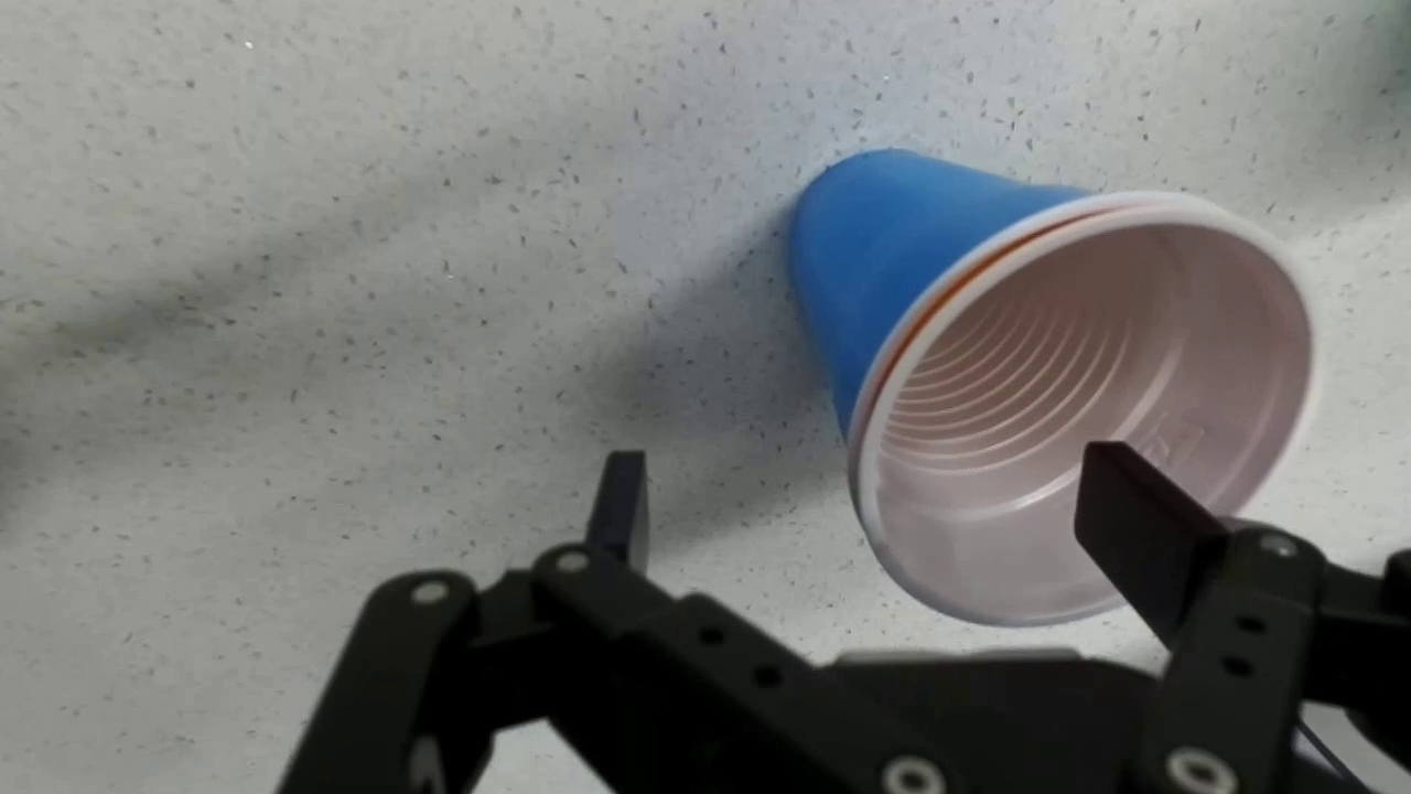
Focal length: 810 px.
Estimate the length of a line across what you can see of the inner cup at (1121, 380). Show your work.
Physical size ≈ 8.8 cm
Endpoints: (881, 560), (1279, 262)
Size in pixels = √((1279 - 881)² + (560 - 262)²) = 497 px
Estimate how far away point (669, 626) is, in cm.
9.4
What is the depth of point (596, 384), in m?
0.27
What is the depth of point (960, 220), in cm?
15.2
